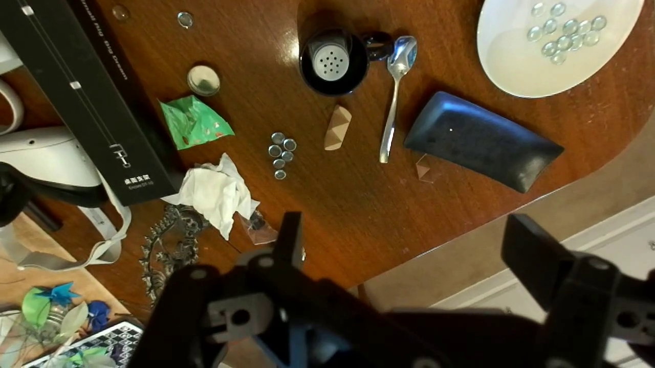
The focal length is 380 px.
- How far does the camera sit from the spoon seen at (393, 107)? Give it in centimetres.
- I'd say 56.0 centimetres.
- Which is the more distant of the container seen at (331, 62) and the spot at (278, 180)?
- The spot at (278, 180) is further away.
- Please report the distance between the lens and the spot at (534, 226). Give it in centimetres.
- 14.1 centimetres.
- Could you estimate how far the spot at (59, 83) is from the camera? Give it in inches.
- Maybe 17.6 inches.
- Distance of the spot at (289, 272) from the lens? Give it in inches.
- About 4.3 inches from the camera.
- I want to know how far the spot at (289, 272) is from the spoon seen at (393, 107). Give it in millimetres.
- Just about 485 millimetres.
